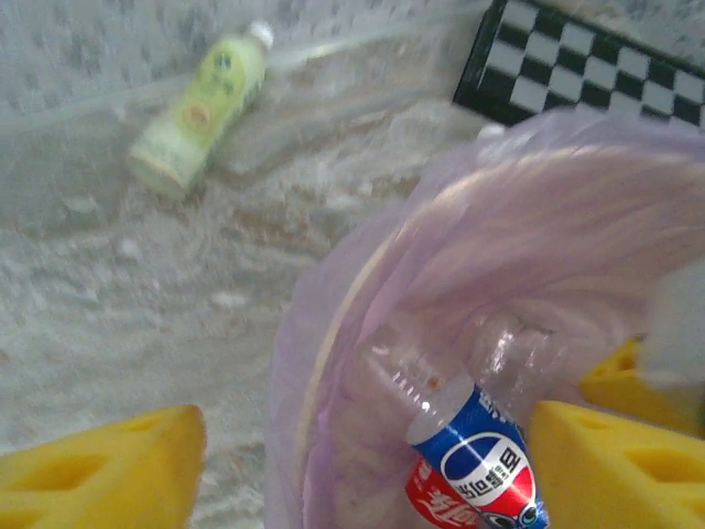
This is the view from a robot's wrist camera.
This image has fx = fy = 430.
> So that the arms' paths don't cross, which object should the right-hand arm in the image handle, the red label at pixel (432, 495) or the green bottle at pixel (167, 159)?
The red label
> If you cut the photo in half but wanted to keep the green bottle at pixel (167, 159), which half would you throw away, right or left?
Right
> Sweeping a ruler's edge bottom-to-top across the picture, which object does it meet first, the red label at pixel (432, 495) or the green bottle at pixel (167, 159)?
The red label
